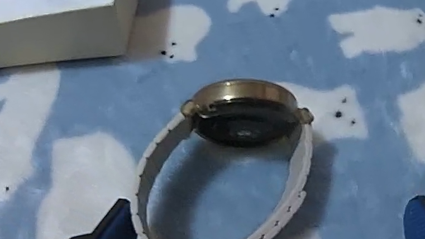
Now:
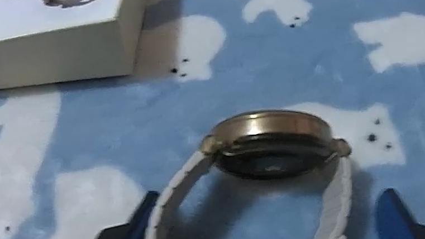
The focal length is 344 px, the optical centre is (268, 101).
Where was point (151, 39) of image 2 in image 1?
[143, 25]
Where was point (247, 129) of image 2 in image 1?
[222, 95]
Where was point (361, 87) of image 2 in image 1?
[331, 70]
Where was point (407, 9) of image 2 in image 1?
[381, 3]
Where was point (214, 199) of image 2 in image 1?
[192, 161]
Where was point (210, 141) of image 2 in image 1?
[190, 105]
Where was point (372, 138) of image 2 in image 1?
[338, 114]
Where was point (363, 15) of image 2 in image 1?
[339, 7]
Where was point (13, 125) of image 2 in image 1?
[16, 98]
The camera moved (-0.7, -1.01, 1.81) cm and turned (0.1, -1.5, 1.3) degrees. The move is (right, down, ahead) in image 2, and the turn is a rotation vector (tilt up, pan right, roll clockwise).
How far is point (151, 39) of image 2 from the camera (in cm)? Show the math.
Match in image 1: (143, 25)
Lens distortion: too large to triangulate
Estimated depth ≈ 17.8 cm
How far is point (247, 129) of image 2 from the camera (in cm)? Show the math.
Match in image 1: (222, 95)
Lens distortion: small
With the camera's turn undone = (222, 95) rotated by (-0.1, 1.5, -1.3) degrees = (231, 97)
Disparity in y = 97 - 129 = -32 px
Pixels from centre = 97 - 101 = -4 px
Depth = (focal length * move down - pixels from centre * move ahead) / disparity = (344 * (-1.01) - (-4) * 1.81) / (-32) = (-347.44 - (-7.24)) / (-32) = -340.2 / (-32) = 10.6 cm
